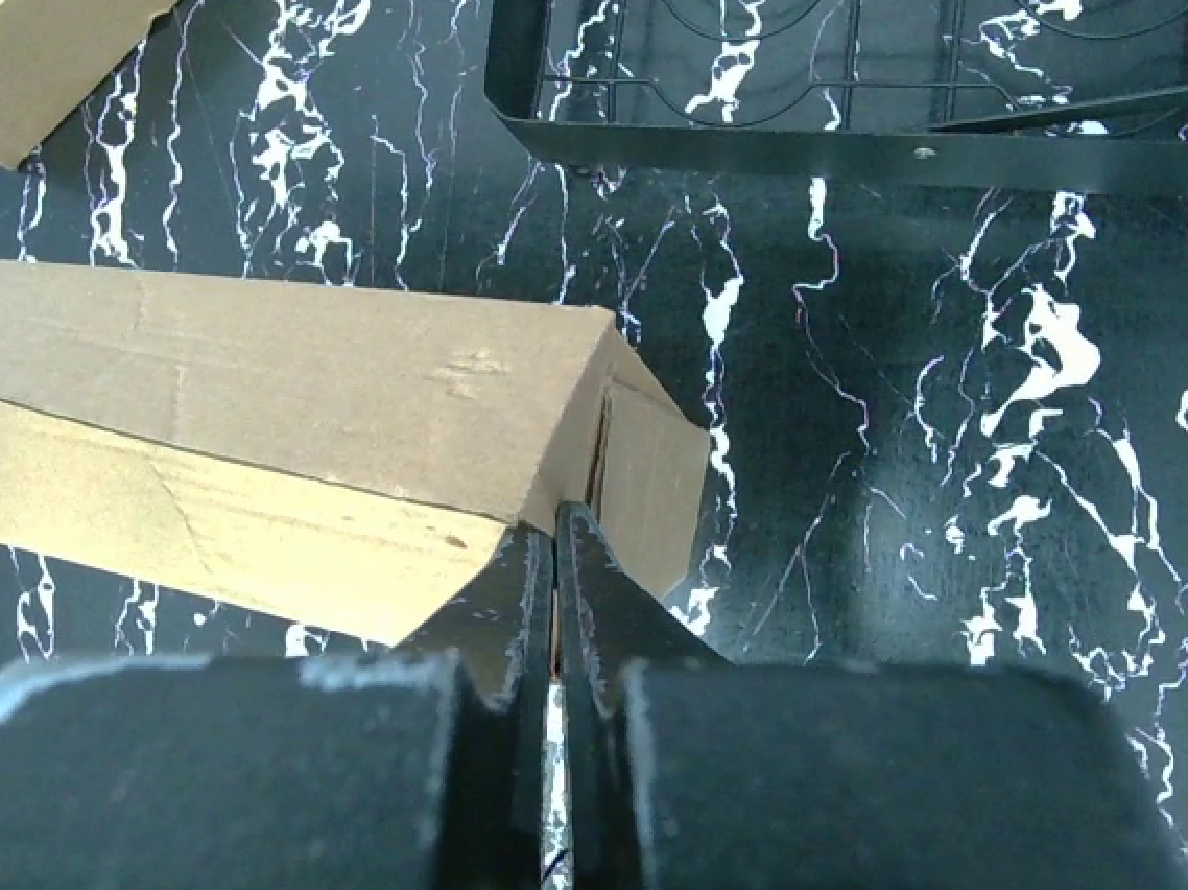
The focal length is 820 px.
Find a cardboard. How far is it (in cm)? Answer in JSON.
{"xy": [301, 452], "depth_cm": 15.5}
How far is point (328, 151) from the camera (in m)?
0.39
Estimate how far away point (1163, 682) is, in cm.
28.6
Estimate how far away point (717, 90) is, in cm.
34.1
